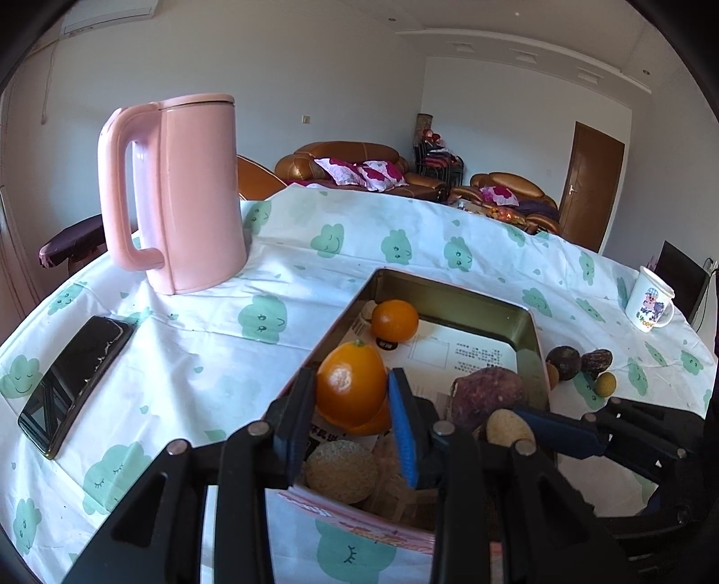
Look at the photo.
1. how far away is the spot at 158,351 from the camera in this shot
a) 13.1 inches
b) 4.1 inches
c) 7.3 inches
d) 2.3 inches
c)
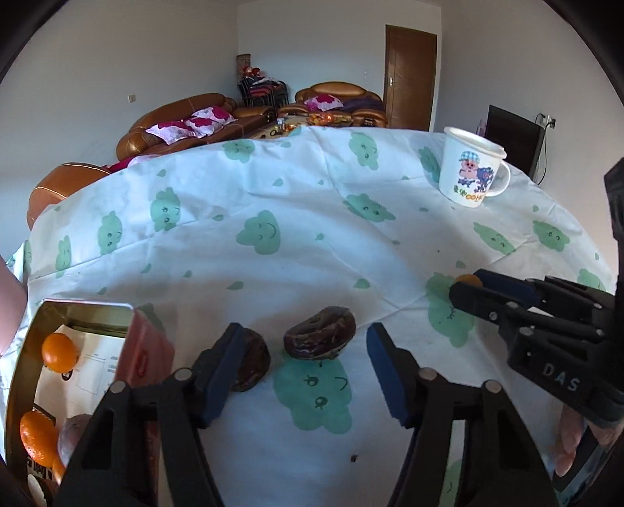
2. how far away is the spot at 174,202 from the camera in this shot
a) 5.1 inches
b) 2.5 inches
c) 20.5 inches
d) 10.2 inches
d)
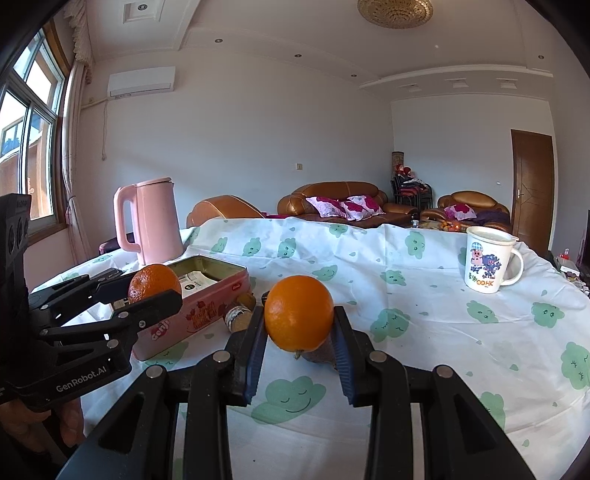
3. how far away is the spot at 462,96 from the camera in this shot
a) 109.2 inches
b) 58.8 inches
a)
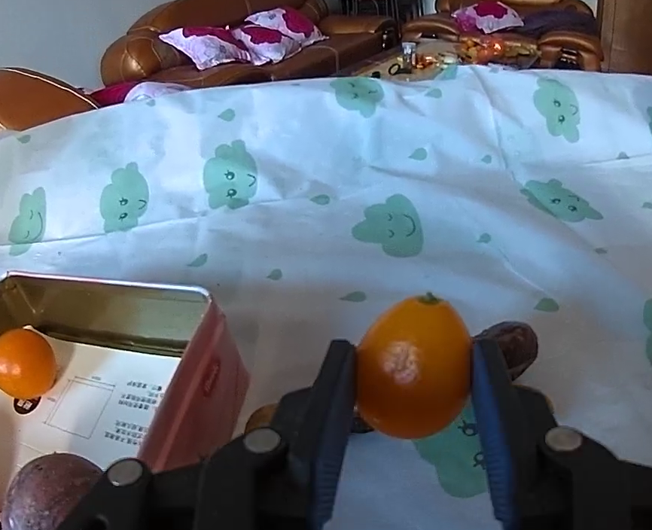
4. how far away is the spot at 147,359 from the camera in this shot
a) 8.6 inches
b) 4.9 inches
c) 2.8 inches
a)
